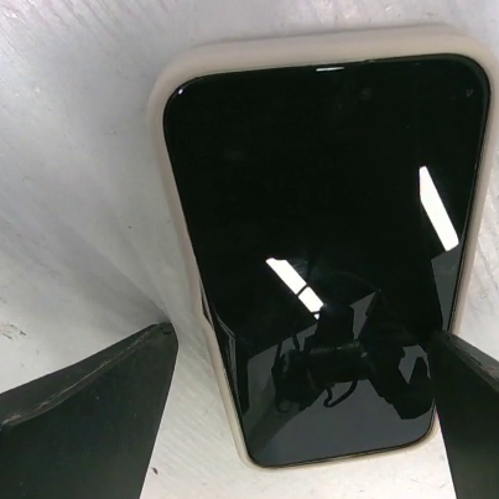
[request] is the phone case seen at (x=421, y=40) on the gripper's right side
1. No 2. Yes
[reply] 2
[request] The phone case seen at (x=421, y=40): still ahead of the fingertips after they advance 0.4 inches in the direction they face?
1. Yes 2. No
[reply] 1
